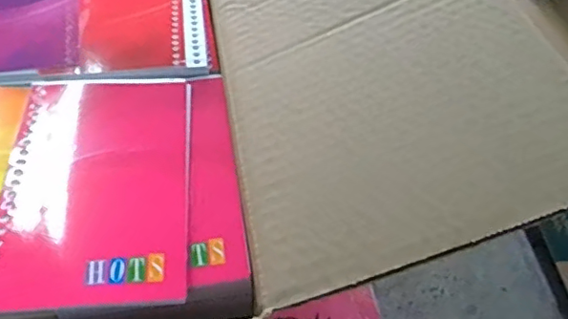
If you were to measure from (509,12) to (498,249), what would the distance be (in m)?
1.456

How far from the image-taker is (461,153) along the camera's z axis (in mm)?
219

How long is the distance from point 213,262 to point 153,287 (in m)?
0.027

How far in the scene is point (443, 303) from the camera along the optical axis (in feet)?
4.921

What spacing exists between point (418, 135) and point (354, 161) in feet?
0.092

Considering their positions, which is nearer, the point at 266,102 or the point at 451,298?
the point at 266,102

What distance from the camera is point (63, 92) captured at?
287 mm

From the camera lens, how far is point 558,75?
223 millimetres

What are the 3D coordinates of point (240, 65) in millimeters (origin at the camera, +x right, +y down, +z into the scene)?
(-24, -51, 304)

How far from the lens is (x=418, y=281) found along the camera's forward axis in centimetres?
155.8

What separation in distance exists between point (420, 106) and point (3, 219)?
181 millimetres

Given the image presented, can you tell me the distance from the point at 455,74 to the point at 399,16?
0.054 m

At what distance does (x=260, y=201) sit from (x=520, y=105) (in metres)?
0.111

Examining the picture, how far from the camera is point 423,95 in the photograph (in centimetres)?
24.3

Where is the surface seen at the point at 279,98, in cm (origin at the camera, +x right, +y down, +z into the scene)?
(-0.2, -3.0, 27.6)

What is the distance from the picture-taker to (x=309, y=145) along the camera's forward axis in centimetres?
25.0

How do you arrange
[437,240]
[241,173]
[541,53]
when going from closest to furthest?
1. [437,240]
2. [541,53]
3. [241,173]

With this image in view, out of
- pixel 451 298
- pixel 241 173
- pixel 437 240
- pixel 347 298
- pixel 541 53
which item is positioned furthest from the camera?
pixel 451 298

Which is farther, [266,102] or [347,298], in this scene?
[347,298]

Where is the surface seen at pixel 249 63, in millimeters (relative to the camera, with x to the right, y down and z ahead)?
(-19, -52, 303)

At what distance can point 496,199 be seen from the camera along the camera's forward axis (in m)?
0.202

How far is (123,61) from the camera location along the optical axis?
0.311 meters
